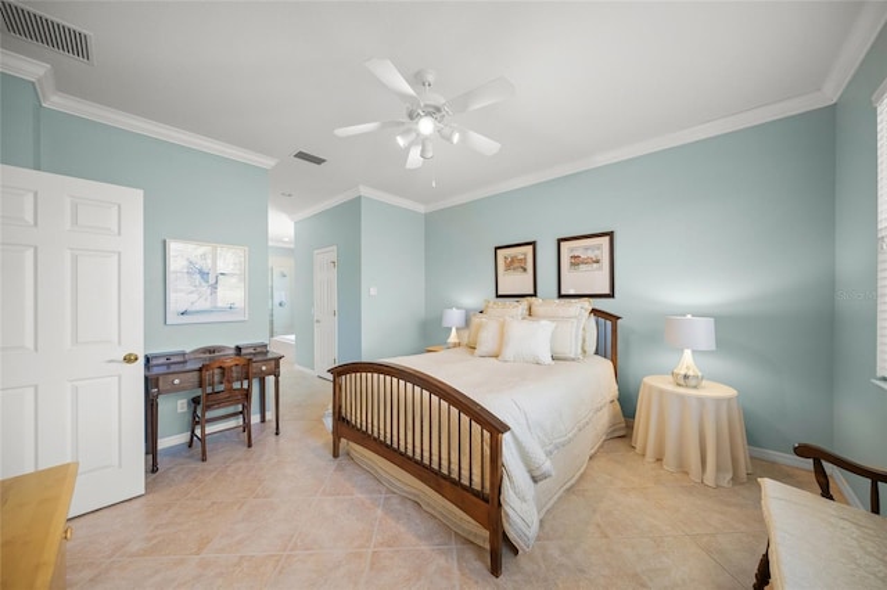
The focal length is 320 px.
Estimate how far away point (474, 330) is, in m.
3.65
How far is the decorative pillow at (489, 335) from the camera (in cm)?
321.9
